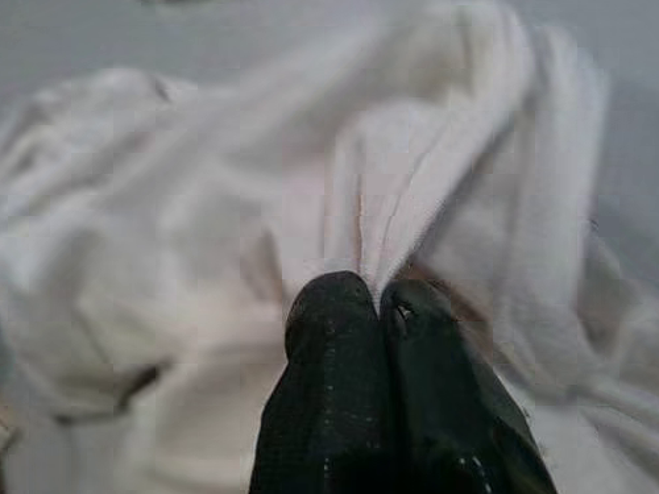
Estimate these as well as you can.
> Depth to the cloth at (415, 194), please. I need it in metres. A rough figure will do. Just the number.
0.11
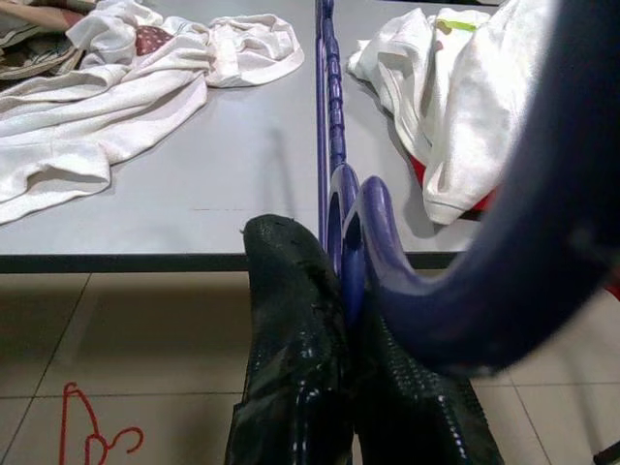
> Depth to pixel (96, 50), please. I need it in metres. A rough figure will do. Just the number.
0.35
